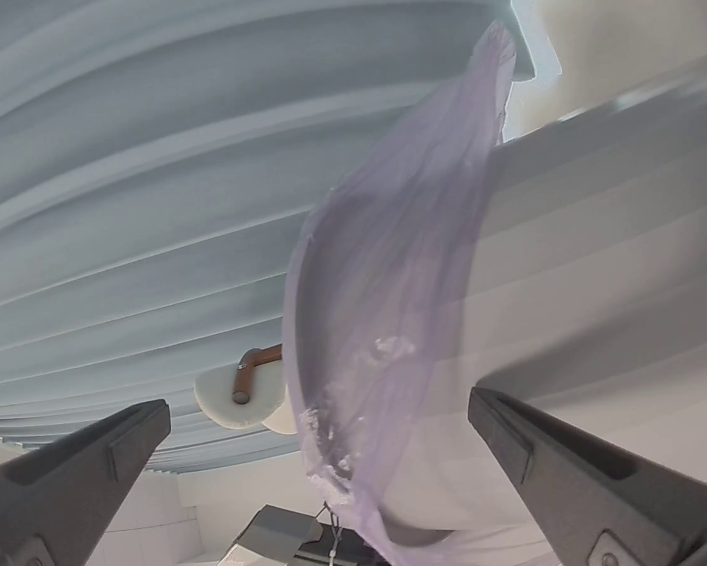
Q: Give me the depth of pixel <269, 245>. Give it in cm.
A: 70.0 centimeters
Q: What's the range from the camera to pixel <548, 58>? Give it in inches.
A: 18.4 inches
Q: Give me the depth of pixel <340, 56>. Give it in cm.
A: 40.8 centimeters
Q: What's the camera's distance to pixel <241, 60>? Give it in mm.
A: 378 millimeters
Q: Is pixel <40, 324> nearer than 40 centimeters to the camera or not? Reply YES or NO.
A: NO
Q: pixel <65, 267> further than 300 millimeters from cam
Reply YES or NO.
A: YES
